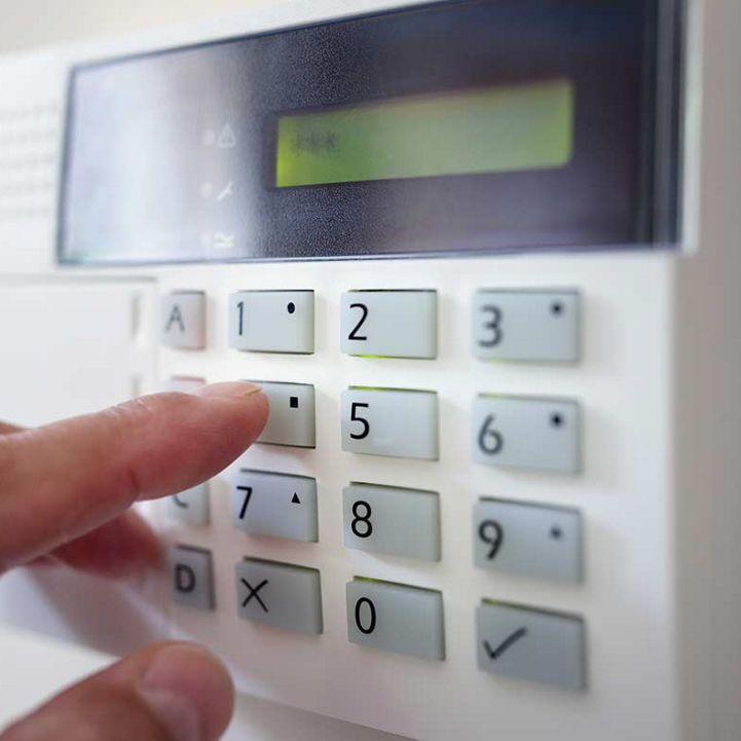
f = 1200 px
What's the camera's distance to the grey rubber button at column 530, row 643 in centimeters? 15.4
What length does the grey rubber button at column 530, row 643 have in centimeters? 1.5
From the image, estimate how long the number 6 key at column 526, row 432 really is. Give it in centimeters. 1.4
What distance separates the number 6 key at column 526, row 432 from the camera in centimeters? 15.2
